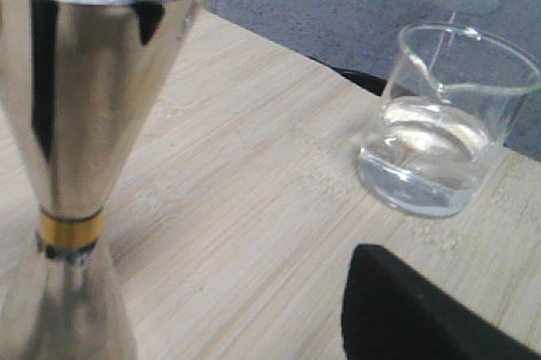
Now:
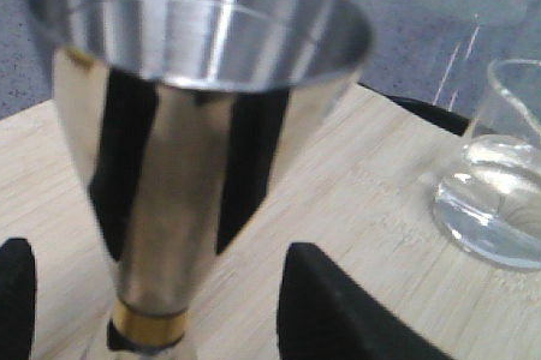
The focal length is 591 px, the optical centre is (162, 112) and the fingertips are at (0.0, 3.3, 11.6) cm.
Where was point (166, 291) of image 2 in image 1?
[77, 196]
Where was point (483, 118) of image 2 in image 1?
[399, 80]
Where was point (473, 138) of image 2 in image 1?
[390, 100]
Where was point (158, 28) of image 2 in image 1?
out of view
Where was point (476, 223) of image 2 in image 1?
[394, 177]
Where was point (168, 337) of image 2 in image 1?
[84, 241]
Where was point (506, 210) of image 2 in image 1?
[422, 165]
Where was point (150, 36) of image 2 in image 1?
out of view
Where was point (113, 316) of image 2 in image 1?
[38, 225]
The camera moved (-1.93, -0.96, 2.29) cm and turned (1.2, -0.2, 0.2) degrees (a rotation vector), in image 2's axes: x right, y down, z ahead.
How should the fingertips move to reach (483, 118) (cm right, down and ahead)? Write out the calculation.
In image 1: (399, 80)
Lens distortion: small
Corrected for the turn = (399, 80) rotated by (-1.2, 0.2, -0.2) degrees = (401, 92)
Shift in x = 401 − 483 = -82 px
Pixels from centre = 401 − 162 = 239 px
Depth = (focal length × move right − pixels from centre × move ahead) / shift = (591 × (-1.93) − 239 × 2.29) / (-82) = (-1140.63 − 547.31) / (-82) = -1687.94 / (-82) = 20.6 cm
Right of the camera = (x − centre x) × depth / focal length = (483 − 162) × 20.6 / 591 = 11.2 cm
Down from the camera = (y − centre y) × depth / focal length = (118 − 112) × 20.6 / 591 = 0.2 cm
From the fingertips = (right, down, depth) − fingertips = (11.2, 0.2, 20.6) − (0.0, 3.3, 11.6) = (11.2, -3.1, 9.0) cm
Would the fingertips close on that exact spot? no
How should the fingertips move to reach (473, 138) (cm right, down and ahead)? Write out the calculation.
In image 1: (390, 100)
Lens distortion: small
Corrected for the turn = (390, 100) rotated by (-1.2, 0.2, -0.2) degrees = (392, 112)
Shift in x = 392 − 473 = -81 px
Pixels from centre = 392 − 162 = 230 px
Depth = (focal length × move right − pixels from centre × move ahead) / shift = (591 × (-1.93) − 230 × 2.29) / (-81) = (-1140.63 − 526.7) / (-81) = -1667.33 / (-81) = 20.6 cm
Right of the camera = (x − centre x) × depth / focal length = (473 − 162) × 20.6 / 591 = 10.8 cm
Down from the camera = (y − centre y) × depth / focal length = (138 − 112) × 20.6 / 591 = 0.9 cm
From the fingertips = (right, down, depth) − fingertips = (10.8, 0.9, 20.6) − (0.0, 3.3, 11.6) = (10.8, -2.4, 9.0) cm
Would the fingertips close on that exact spot? no
